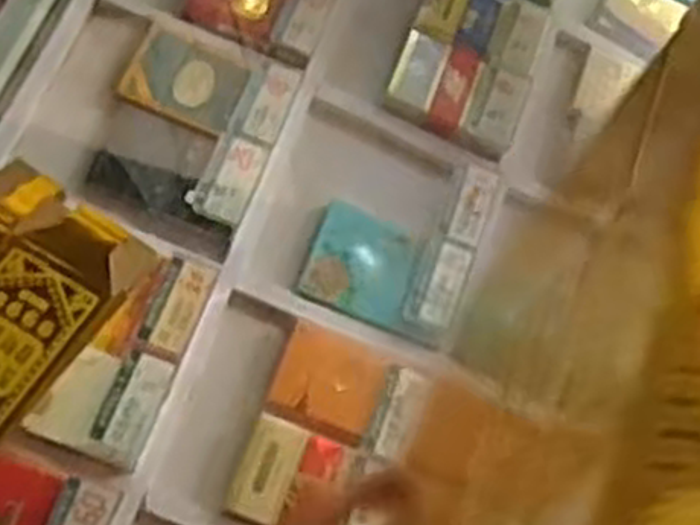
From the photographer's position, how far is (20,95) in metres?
0.687

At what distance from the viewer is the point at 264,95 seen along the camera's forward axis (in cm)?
70.6

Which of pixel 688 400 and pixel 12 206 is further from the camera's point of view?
pixel 12 206

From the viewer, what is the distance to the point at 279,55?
0.719 meters

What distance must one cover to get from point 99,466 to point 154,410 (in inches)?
1.62

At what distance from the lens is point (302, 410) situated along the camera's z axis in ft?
2.170

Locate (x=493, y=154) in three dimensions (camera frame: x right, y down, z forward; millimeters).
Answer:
(93, -70, 734)

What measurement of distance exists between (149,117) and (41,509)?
0.760 feet

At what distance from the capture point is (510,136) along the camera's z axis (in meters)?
0.736

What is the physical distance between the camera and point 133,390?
2.098 feet

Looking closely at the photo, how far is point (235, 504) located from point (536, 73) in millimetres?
339

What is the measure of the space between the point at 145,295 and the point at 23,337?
0.086 m

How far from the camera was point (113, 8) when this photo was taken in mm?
714

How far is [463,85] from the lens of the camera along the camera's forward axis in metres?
0.740

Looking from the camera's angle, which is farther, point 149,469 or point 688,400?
point 149,469

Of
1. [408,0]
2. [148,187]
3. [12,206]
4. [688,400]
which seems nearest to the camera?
[688,400]

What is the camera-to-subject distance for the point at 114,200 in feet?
2.219

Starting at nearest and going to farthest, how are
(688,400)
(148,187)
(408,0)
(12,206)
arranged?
(688,400) → (12,206) → (148,187) → (408,0)

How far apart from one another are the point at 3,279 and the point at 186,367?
0.116 meters

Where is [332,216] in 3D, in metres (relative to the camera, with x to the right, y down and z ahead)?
(-0.011, -0.029, 0.711)

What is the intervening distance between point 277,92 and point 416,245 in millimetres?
128

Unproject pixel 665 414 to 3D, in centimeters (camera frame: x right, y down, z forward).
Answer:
(6.0, 2.9, 21.9)
